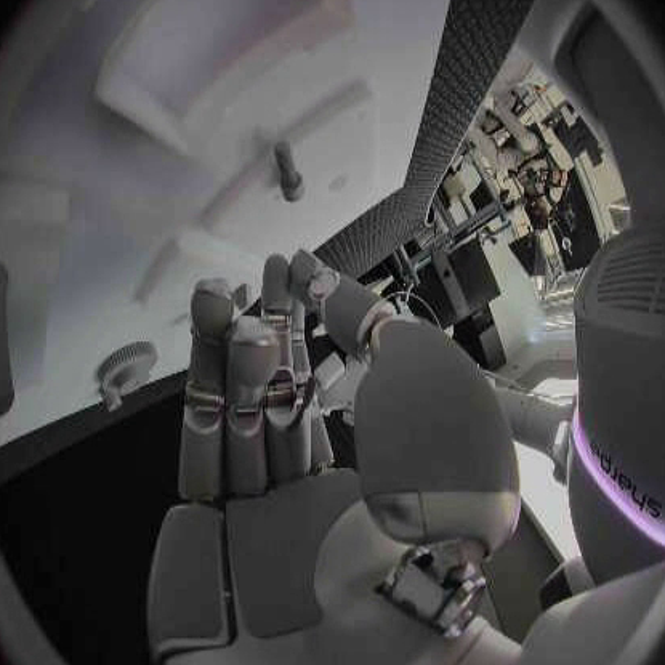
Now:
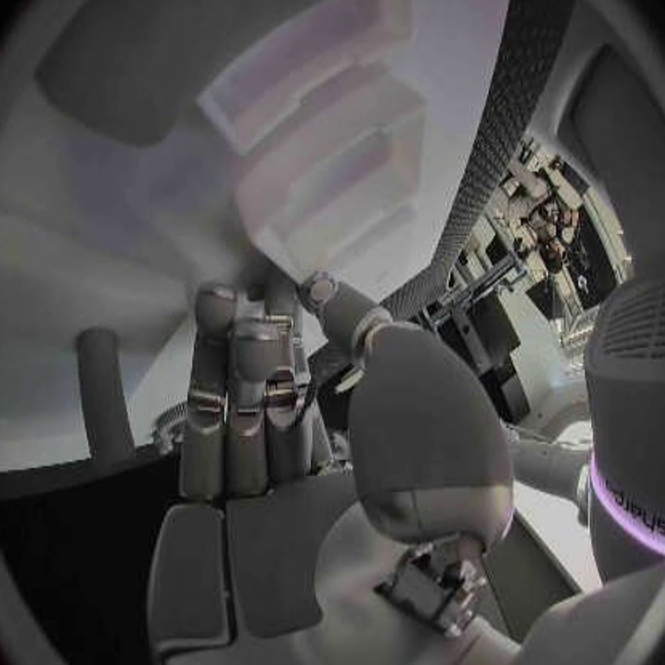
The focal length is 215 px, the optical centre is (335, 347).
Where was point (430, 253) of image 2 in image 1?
[403, 174]
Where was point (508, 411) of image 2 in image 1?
[484, 358]
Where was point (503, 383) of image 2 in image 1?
[482, 333]
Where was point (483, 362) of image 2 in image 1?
[462, 309]
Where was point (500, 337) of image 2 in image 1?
[481, 286]
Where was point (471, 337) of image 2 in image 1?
[451, 282]
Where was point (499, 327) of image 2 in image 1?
[479, 276]
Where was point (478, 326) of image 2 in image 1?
[458, 272]
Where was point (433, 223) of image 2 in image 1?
[403, 124]
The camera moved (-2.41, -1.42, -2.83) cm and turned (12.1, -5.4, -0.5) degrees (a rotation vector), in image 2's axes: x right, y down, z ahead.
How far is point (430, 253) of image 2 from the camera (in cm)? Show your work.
Match in image 1: (403, 174)
Lens distortion: too large to triangulate
Depth by eye: about 23.2 cm
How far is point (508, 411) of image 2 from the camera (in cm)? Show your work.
Match in image 1: (484, 358)
Lens distortion: too large to triangulate
Depth by eye: about 271.6 cm
